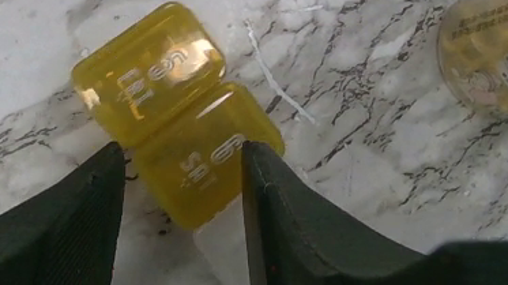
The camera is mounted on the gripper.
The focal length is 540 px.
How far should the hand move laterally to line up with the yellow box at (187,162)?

Right by 0.1 cm

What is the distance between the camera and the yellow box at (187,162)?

15.1 cm

